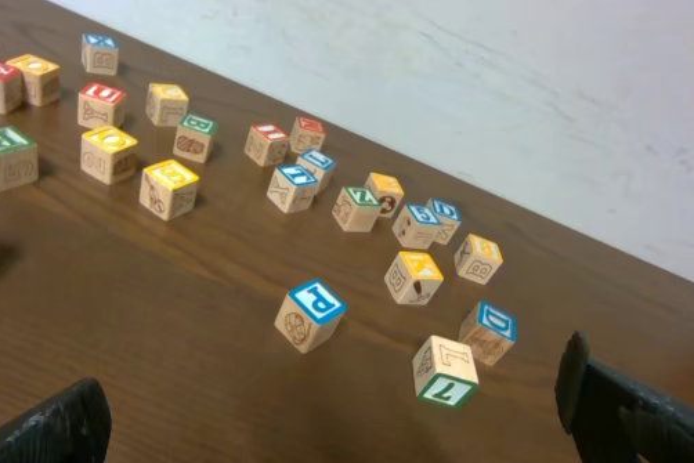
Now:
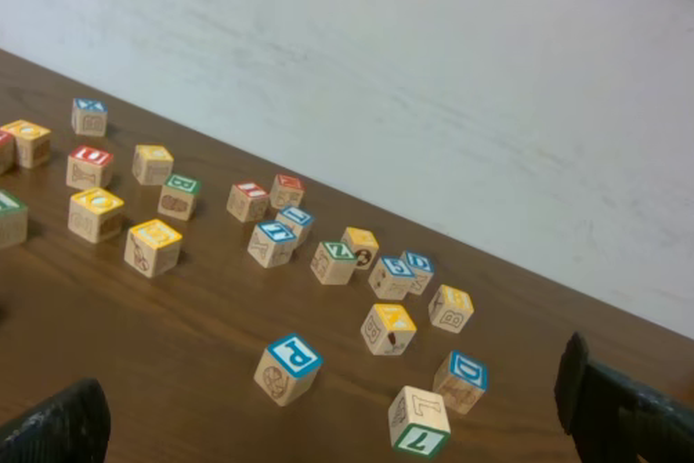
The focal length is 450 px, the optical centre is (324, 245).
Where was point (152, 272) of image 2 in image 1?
[168, 215]
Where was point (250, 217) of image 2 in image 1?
[269, 161]
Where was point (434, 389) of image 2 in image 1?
[461, 339]
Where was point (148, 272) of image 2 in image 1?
[164, 215]
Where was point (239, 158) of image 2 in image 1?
[257, 100]
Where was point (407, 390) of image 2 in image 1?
[433, 339]
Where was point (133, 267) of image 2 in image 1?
[148, 209]
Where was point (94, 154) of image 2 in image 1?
[106, 91]
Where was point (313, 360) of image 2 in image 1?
[336, 306]
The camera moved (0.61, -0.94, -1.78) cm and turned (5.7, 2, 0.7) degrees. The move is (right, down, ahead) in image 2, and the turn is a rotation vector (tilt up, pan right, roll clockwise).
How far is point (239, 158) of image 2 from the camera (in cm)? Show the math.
Match in image 1: (257, 100)
Lens distortion: small
Corrected for the turn = (257, 100) rotated by (-5.7, -2, -0.7) degrees = (241, 148)
Parallax in y = 148 - 158 = -10 px
Pixels from centre = 148 - 245 = -97 px
Depth = (focal length * move down - pixels from centre * move ahead) / parallax = (450 * (-0.94) - (-97) * (-1.78)) / (-10) = (-423 - 172.66) / (-10) = -595.66 / (-10) = 59.6 cm
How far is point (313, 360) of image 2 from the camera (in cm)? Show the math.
Match in image 1: (336, 306)
Lens distortion: small
Corrected for the turn = (336, 306) rotated by (-5.7, -2, -0.7) degrees = (321, 352)
Parallax in x = 321 - 313 = 8 px, too small to triangulate
Estimated depth: about 29.7 cm
